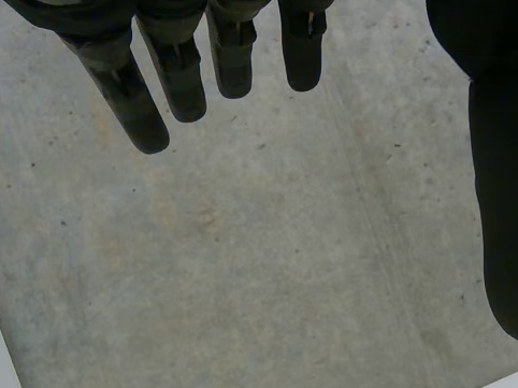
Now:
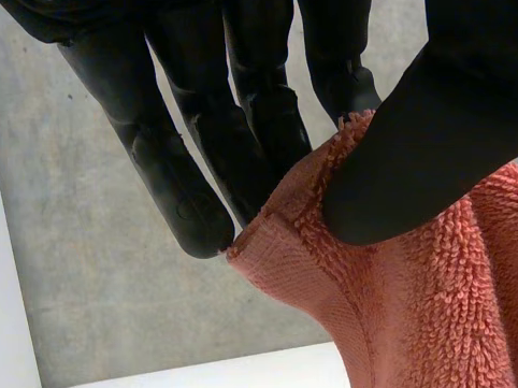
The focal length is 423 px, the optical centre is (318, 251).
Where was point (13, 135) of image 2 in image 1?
[10, 279]
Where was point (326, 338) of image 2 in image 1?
out of view
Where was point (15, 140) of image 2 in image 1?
[13, 283]
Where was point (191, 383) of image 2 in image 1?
out of view
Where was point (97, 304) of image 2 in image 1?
out of view
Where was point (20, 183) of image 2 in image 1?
[26, 327]
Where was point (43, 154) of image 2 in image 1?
[45, 290]
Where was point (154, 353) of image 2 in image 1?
out of view
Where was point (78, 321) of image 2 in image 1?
out of view
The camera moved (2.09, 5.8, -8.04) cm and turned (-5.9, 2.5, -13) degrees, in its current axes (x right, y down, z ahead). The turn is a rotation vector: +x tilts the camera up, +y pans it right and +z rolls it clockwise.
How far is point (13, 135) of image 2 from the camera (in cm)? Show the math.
In image 1: (10, 279)
Lens distortion: small
With the camera's turn undone = (10, 279) rotated by (5.9, -2.5, 13) degrees = (-15, 161)
Parallax in x = -15 - 13 = -28 px
Pixels from centre = -15 - 318 = -333 px
Depth = (focal length · move right - pixels from centre · move ahead) / parallax = (423 · 2.09 - (-333) · (-8.04)) / (-28) = (884.07 - 2677.32) / (-28) = -1793.25 / (-28) = 64.0 cm
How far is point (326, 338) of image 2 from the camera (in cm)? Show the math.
In image 1: out of view, so can't triangulate
Depth by eye ≈ 78.6 cm
